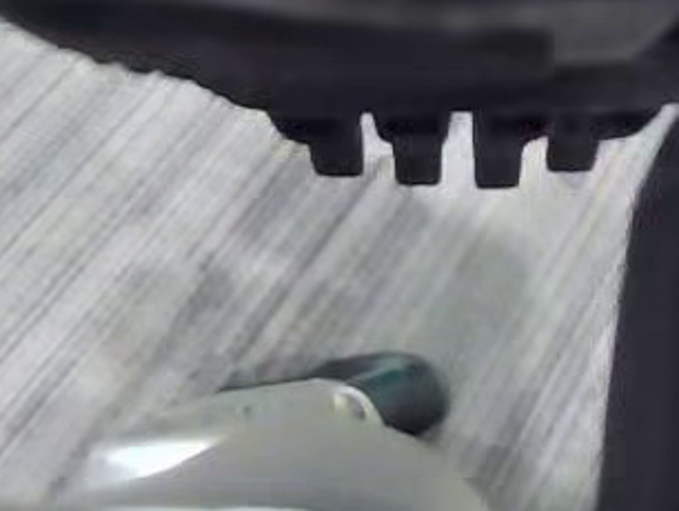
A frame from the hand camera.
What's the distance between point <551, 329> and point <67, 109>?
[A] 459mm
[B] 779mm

[A]

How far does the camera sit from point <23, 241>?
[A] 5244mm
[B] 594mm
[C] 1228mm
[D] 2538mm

[B]

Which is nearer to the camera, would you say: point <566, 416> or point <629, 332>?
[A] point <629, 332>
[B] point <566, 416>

[A]

